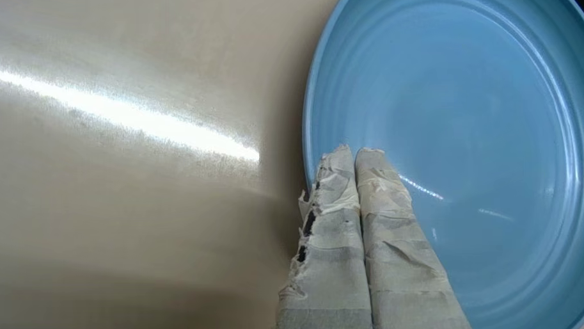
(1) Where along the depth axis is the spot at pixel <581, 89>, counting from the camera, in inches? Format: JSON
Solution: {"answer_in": 8.5}
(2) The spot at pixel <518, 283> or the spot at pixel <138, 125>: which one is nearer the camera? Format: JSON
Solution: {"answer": "spot at pixel <138, 125>"}
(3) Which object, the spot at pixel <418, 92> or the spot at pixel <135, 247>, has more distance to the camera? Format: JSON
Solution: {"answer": "spot at pixel <418, 92>"}
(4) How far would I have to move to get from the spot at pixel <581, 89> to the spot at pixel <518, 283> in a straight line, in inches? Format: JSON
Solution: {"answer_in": 4.4}
